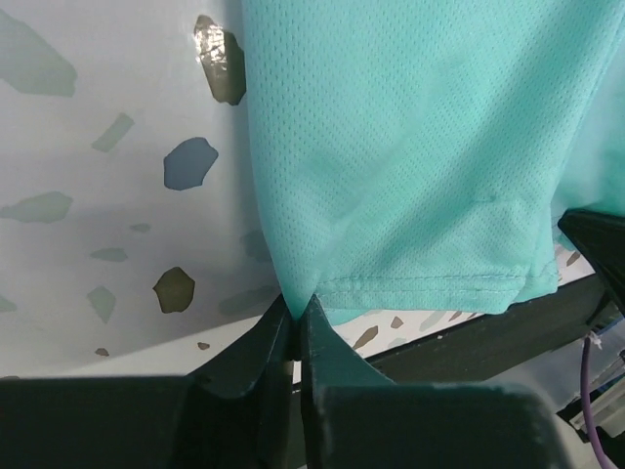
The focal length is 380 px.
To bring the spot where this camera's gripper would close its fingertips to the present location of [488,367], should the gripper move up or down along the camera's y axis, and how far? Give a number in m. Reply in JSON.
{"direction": "down", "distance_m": 0.090}

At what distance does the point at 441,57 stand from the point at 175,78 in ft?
0.231

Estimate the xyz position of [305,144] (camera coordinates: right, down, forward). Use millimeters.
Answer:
(-4, -24, 100)

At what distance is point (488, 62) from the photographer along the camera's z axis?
0.114m

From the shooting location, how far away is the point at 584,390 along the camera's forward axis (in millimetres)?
381

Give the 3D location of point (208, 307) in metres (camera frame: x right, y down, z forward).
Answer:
(-0.039, 0.024, 0.133)

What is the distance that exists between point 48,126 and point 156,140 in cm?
2.1

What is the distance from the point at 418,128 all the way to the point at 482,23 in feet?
0.105

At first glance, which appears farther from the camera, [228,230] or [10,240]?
[228,230]

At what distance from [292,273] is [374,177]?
0.040 m

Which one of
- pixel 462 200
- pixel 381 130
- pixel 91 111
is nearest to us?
pixel 91 111

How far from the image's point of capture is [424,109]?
114 mm

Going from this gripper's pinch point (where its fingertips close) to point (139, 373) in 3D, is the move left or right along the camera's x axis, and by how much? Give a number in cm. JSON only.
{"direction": "left", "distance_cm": 5.8}

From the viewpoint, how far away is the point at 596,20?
0.112 metres

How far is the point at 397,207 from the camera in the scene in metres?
0.138

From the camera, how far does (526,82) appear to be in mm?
122

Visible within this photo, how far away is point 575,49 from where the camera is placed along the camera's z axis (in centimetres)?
11.6

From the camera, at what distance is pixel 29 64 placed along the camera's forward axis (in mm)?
69

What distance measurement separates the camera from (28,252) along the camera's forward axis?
0.092 m

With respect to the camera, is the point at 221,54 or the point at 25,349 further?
the point at 25,349

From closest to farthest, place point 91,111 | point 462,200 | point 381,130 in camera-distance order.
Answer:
point 91,111, point 381,130, point 462,200

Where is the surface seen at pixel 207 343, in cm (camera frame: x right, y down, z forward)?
(-4.3, 4.1, 14.6)

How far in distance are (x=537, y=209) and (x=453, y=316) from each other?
0.108 metres

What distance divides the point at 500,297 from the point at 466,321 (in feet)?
0.293

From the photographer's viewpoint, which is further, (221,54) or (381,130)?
(381,130)

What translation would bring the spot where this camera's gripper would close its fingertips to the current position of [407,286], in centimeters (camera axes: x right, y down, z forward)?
(4.6, -0.4, 1.2)

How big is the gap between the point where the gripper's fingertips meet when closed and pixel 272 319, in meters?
0.036
